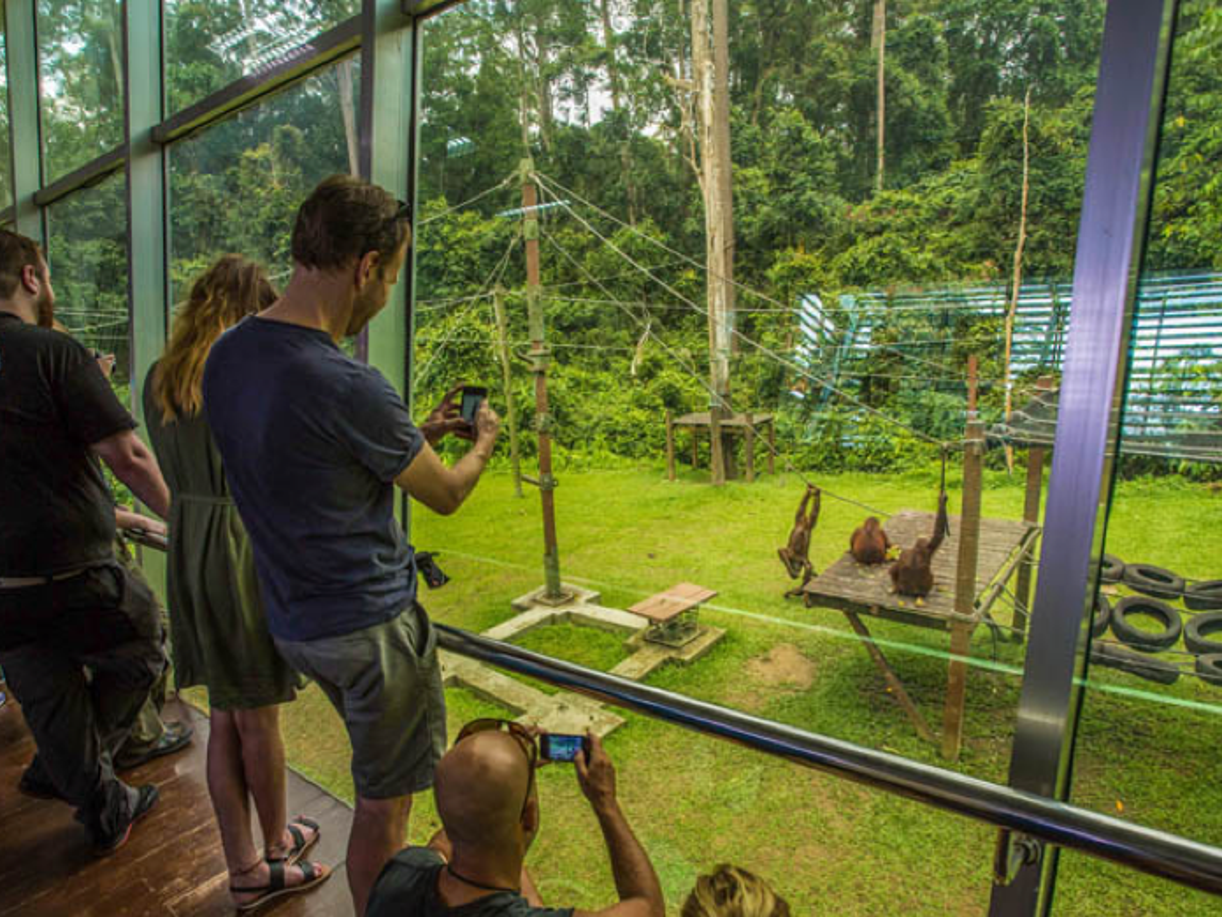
Before I pick it up, is the man in navy t-shirt at (341, 498) wider than 3 ft? Yes or no? No
I want to know how far the man in navy t-shirt at (341, 498) is from the blonde woman at (223, 598). Roughly is fine. 2 ft
What's the z-distance of the man in navy t-shirt at (341, 498) from the camera? Roughly is fine. 6 ft
